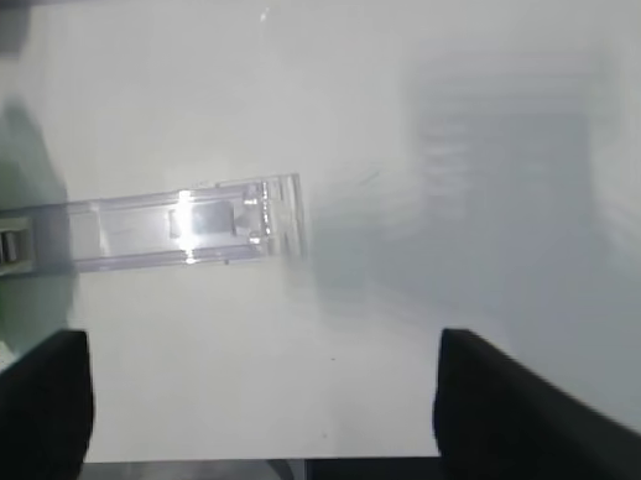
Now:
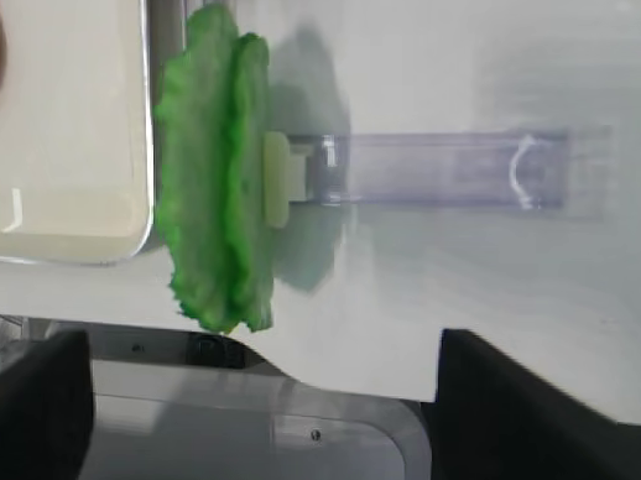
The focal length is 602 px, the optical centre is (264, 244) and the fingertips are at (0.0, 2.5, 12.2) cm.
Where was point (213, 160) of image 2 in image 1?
out of view
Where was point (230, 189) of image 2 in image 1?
out of view
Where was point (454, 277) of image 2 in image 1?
[187, 334]
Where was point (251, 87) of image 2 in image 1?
out of view
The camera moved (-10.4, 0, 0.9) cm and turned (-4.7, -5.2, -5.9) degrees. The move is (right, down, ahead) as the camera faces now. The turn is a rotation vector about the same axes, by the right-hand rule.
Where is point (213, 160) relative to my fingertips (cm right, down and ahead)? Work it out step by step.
Match in image 1: out of view, so can't triangulate
Depth ≈ 19.1 cm
Right of the camera = (x - centre x) * depth / focal length = (213 - 264) * 19.1 / 602 = -1.6 cm
Down from the camera = (y - centre y) * depth / focal length = (160 - 244) * 19.1 / 602 = -2.7 cm
Offset = (right, down, depth) - fingertips = (-1.6, -2.7, 19.1) - (0.0, 2.5, 12.2) = (-1.6, -5.2, 6.9) cm
Between the fingers? no
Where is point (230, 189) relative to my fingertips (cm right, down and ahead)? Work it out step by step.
Match in image 1: out of view, so can't triangulate
Depth ≈ 19.5 cm
Right of the camera = (x - centre x) * depth / focal length = (230 - 264) * 19.5 / 602 = -1.1 cm
Down from the camera = (y - centre y) * depth / focal length = (189 - 244) * 19.5 / 602 = -1.8 cm
Offset = (right, down, depth) - fingertips = (-1.1, -1.8, 19.5) - (0.0, 2.5, 12.2) = (-1.1, -4.3, 7.3) cm
Between the fingers? no
